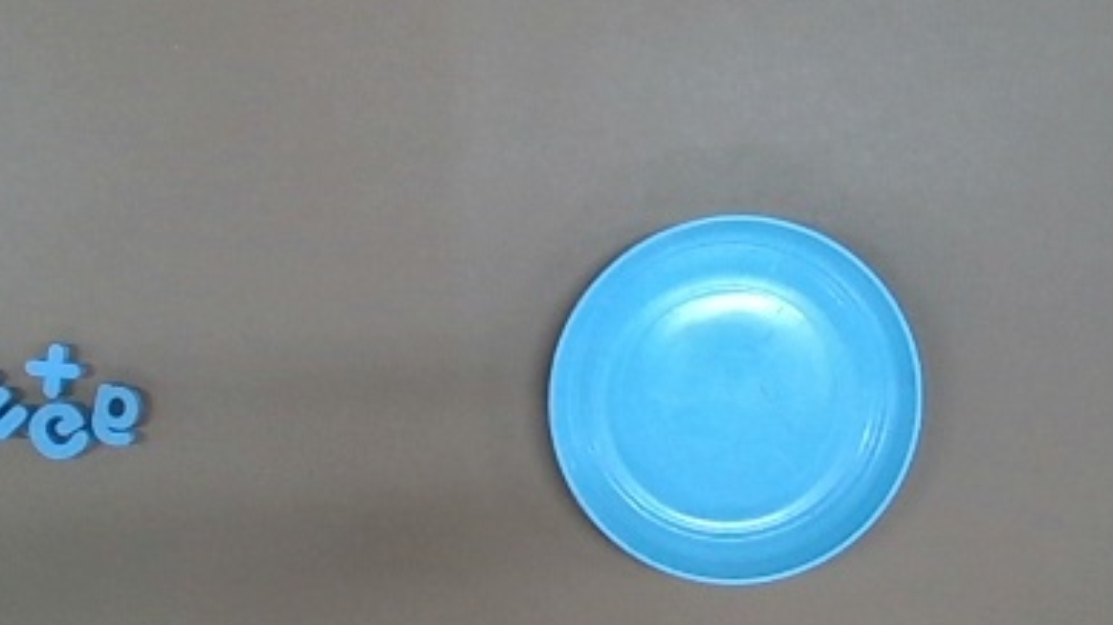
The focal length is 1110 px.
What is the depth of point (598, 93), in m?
0.59
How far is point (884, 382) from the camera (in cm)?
59.9
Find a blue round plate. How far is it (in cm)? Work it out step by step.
Location: (738, 365)
Edges: (549, 399), (922, 399)
Size in the image = 922 − 549 = 373 px
Actual size ≈ 19.8 cm
Depth = focal length × actual size ÷ size in the image = 1110 × 19.8 ÷ 373 = 58.9 cm
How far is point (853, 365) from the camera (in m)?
0.60
